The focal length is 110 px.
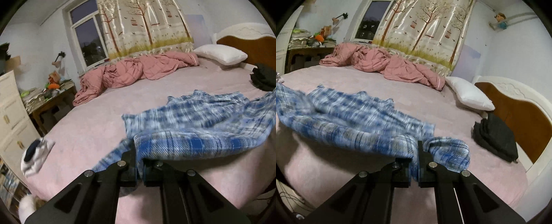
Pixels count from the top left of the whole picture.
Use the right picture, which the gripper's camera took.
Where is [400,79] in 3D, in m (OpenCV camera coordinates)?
(-0.128, -0.386, 1.063)

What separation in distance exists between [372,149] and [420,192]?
0.159m

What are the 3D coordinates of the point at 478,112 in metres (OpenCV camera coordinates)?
(0.700, -0.038, 0.994)

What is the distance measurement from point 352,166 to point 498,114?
3.694ft

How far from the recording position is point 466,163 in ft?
0.389

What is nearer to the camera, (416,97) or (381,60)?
(416,97)

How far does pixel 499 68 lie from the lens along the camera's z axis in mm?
910

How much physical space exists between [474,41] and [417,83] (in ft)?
3.828

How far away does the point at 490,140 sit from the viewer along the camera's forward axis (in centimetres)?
38.2

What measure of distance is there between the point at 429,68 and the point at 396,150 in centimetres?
141.7

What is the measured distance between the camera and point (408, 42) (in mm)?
1189

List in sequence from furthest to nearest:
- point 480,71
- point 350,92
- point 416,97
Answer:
point 480,71, point 416,97, point 350,92

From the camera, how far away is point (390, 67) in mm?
1088

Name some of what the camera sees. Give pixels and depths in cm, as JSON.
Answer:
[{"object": "dark garment", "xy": [495, 136], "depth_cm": 38.0}]

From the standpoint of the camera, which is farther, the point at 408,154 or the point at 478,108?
the point at 478,108

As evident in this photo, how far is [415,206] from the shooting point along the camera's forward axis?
0.147m

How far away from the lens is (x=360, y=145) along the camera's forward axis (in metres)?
0.098

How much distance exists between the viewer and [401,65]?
1123 millimetres
